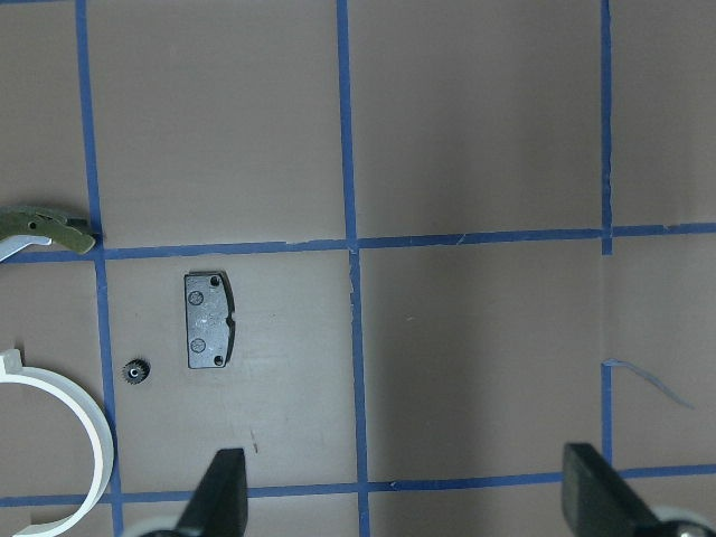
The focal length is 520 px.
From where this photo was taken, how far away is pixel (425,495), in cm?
50.9
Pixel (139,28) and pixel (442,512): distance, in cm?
54.3
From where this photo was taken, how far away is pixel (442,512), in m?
0.511
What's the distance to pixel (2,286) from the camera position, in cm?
48.8
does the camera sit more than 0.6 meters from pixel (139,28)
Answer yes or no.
no
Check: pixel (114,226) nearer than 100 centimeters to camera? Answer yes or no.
yes
